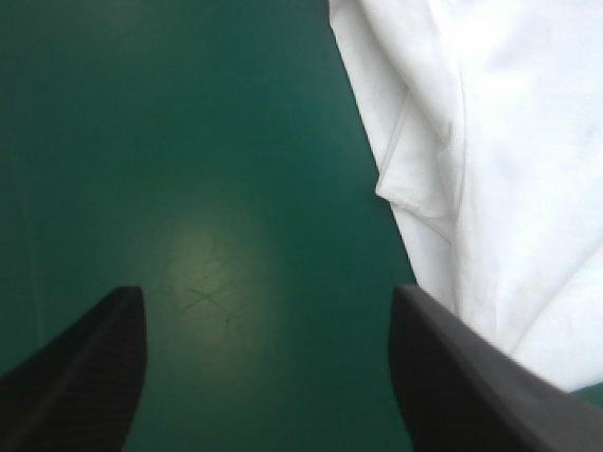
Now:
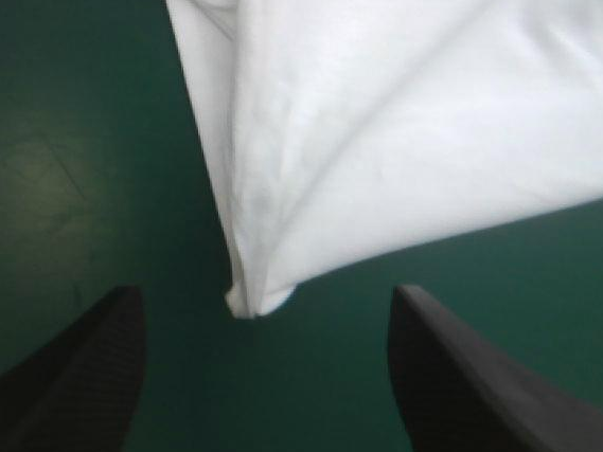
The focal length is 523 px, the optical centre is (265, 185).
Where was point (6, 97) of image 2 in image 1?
[294, 283]
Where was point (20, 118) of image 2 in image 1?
[303, 295]
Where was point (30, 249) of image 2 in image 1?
[312, 384]
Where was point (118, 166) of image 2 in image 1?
[368, 325]
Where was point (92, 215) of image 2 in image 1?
[353, 360]
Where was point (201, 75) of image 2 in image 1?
[423, 261]
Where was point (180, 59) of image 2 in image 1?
[407, 251]
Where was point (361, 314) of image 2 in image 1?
hidden
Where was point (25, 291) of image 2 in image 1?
[310, 414]
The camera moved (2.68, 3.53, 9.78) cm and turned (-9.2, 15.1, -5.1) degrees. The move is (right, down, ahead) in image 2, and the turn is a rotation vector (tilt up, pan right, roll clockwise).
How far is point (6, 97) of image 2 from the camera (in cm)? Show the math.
Match in image 1: (294, 283)
Lens distortion: small
With the camera's turn undone = (294, 283) rotated by (9.2, -15.1, 5.1) degrees = (150, 195)
Disparity in x = 150 - 6 = 144 px
Pixels from centre = 150 - 265 = -115 px
Depth = (focal length * move right - pixels from centre * move ahead) / disparity = (523 * 2.68 - (-115) * 9.78) / 144 = (1401.64 - (-1124.7)) / 144 = 2526.34 / 144 = 17.5 cm
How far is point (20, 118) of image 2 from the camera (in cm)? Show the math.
Match in image 1: (303, 295)
Lens distortion: small
With the camera's turn undone = (303, 295) rotated by (9.2, -15.1, 5.1) degrees = (158, 207)
Disparity in x = 158 - 20 = 138 px
Pixels from centre = 158 - 265 = -107 px
Depth = (focal length * move right - pixels from centre * move ahead) / disparity = (523 * 2.68 - (-107) * 9.78) / 138 = (1401.64 - (-1046.46)) / 138 = 2448.1 / 138 = 17.7 cm
